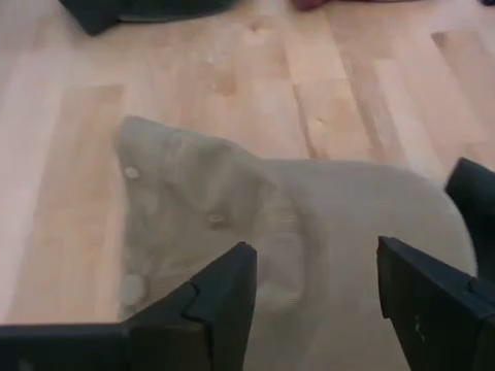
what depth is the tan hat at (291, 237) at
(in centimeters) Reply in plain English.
The z-distance from the camera to the tan hat at (291, 237) is 17.4 centimeters.
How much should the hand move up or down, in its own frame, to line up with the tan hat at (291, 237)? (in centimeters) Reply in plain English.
The gripper's vertical error to the tan hat at (291, 237), expressed in its own frame, is 2.8 centimeters down.
